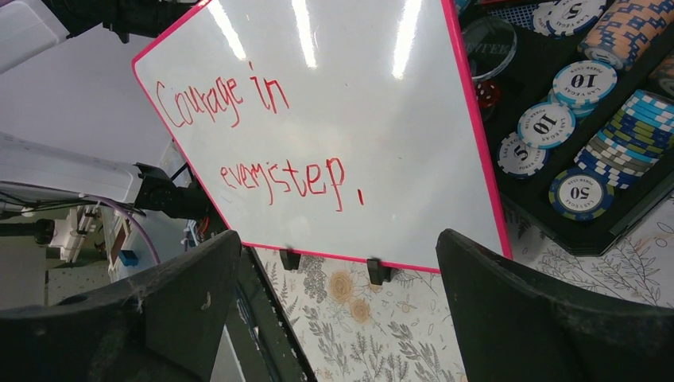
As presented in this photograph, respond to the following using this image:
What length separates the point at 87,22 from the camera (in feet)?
1.477

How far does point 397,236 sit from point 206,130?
269mm

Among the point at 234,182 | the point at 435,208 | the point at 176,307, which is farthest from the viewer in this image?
the point at 234,182

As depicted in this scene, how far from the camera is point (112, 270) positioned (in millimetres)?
1059

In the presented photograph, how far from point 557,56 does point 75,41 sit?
83.3 centimetres

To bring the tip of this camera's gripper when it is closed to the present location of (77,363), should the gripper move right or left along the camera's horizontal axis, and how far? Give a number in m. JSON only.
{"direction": "left", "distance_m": 0.045}

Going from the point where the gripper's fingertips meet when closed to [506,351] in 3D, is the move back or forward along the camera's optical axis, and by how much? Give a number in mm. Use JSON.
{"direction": "back", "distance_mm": 62}

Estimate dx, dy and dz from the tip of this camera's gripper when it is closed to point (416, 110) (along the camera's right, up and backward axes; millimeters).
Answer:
(56, 79, -97)

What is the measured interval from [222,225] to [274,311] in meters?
0.214

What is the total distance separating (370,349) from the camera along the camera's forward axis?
0.401 metres

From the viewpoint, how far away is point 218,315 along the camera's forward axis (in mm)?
123

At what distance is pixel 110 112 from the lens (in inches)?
31.27

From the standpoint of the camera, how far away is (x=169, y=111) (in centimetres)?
45.2

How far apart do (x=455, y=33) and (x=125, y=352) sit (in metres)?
0.217

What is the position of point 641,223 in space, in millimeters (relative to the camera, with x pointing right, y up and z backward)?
(230, -21, -260)

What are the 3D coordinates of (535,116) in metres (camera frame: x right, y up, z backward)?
(0.157, 0.063, -0.275)

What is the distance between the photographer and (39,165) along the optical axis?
19.26 inches

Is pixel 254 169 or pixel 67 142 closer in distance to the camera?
pixel 254 169

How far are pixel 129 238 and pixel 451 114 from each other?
1.048m

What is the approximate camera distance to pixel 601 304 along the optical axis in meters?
0.072

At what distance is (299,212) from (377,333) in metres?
0.168

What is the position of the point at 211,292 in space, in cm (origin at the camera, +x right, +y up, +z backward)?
(-4.4, -3.3, -11.6)

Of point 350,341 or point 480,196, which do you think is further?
point 350,341

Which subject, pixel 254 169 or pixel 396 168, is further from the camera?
pixel 254 169

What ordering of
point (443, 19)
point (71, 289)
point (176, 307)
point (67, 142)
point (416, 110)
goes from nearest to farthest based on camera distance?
point (176, 307) < point (443, 19) < point (416, 110) < point (67, 142) < point (71, 289)

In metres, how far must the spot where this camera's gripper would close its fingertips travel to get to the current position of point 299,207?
0.258

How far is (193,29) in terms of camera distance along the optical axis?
0.334 metres
